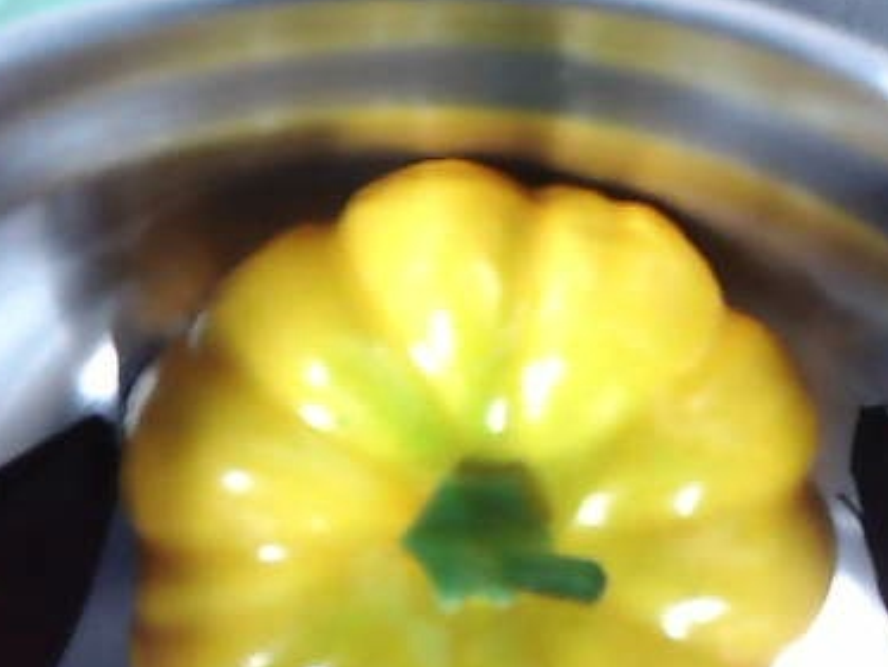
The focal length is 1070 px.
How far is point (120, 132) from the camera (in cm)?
10.9
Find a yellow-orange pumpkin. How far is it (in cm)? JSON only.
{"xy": [477, 458], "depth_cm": 10.1}
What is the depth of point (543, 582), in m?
0.099
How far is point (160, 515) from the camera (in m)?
0.102
